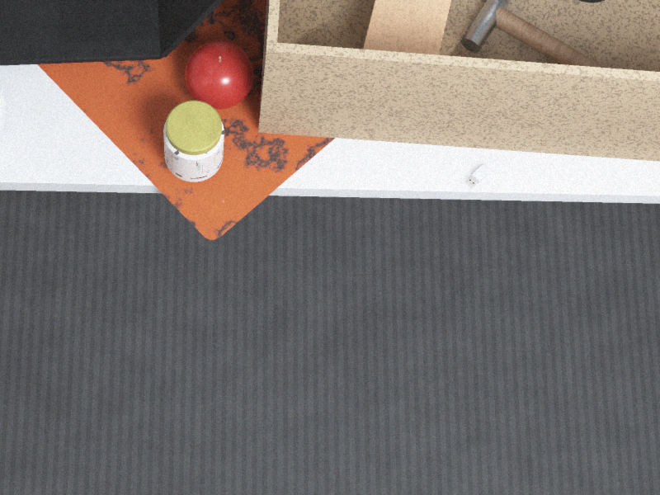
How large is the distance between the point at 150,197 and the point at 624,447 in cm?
86.1

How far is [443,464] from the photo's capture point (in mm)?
2403

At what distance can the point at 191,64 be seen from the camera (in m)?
1.821

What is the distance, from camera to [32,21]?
1.877 metres

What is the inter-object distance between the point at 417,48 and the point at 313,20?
0.546 ft

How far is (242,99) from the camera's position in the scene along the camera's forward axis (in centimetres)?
184.3

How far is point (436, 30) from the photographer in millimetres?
1830

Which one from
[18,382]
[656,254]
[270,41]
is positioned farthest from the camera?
[656,254]

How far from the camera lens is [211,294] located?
246.2 centimetres

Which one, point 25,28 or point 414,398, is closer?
point 25,28

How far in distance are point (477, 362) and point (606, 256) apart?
0.290m

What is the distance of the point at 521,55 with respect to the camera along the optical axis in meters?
1.928

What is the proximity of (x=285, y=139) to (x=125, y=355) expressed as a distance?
26.86 inches

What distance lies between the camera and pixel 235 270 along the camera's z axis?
247.9 centimetres

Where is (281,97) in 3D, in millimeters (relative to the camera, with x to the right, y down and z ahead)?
(-56, -173, 1770)

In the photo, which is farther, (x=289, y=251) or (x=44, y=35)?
(x=289, y=251)

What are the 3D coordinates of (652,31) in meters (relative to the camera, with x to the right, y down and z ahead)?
(0.411, -0.275, 1.955)

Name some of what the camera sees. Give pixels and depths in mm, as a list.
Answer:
- jar [193, 141]: 1753 mm
